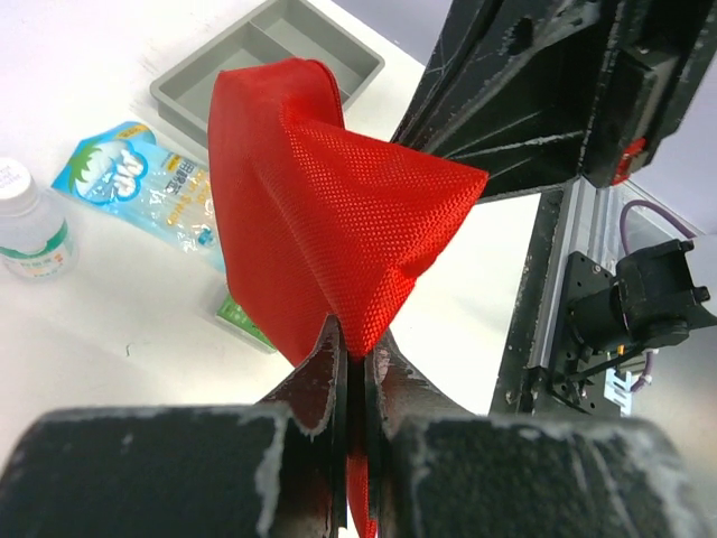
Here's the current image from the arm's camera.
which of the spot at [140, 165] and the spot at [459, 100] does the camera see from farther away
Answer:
The spot at [140, 165]
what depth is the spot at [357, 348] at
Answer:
10.7 centimeters
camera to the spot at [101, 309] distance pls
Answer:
32.6 centimeters
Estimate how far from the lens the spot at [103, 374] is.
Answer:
30.9 centimeters
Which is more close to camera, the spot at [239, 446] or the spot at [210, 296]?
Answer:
The spot at [239, 446]
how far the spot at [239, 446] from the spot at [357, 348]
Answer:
7.5 centimeters
